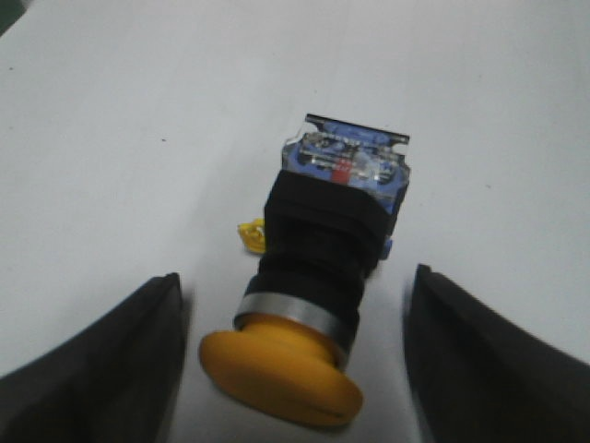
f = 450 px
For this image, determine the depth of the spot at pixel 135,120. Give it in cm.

16.9 cm

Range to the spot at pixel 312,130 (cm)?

12.9 cm

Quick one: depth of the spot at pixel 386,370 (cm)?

9.4 cm

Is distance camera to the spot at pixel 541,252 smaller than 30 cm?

Yes

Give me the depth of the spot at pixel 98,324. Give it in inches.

3.5 in

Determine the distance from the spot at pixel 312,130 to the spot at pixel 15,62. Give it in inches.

5.4 in

